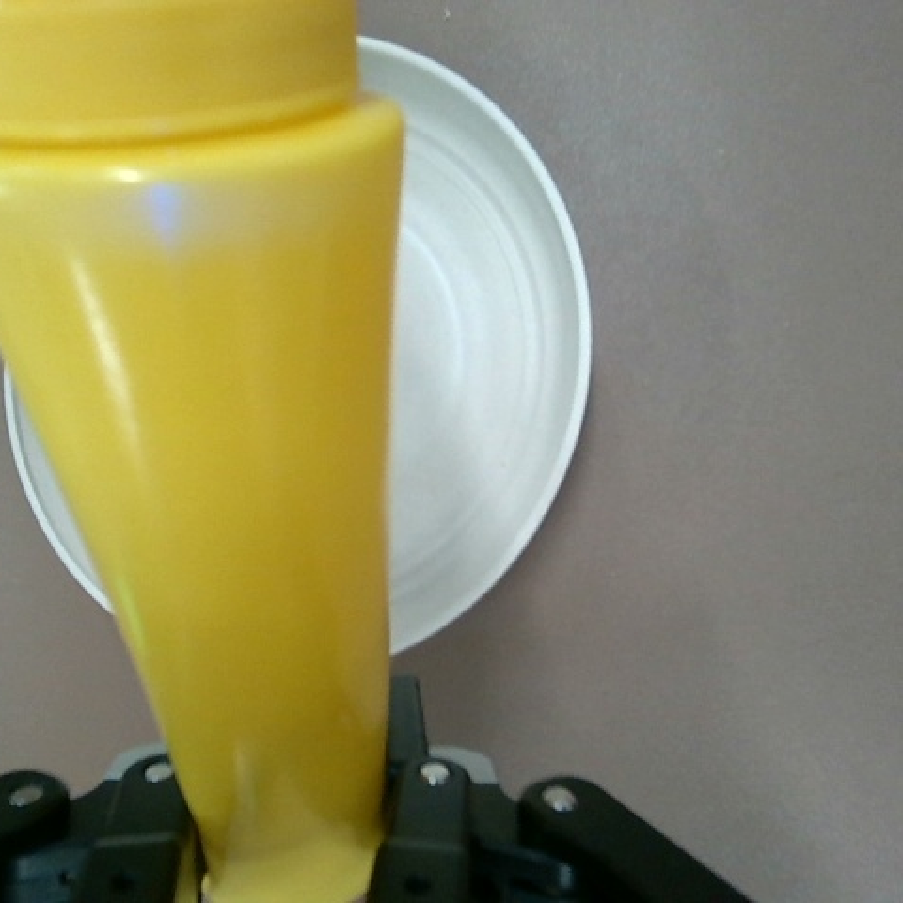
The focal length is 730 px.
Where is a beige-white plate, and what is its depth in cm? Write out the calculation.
Location: (503, 396)
Opposite edges: (469, 85), (496, 579)
Apparent span = sqrt((496 - 469)^2 + (579 - 85)^2) = 495 px
Real span ≈ 14.1 cm
Distance = focal length * real span / apparent span = 730 * 14.1 / 495 = 20.8 cm
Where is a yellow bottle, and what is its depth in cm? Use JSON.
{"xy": [234, 473], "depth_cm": 6.8}
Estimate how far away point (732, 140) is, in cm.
21.1
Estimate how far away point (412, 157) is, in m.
0.23
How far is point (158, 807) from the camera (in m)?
0.11
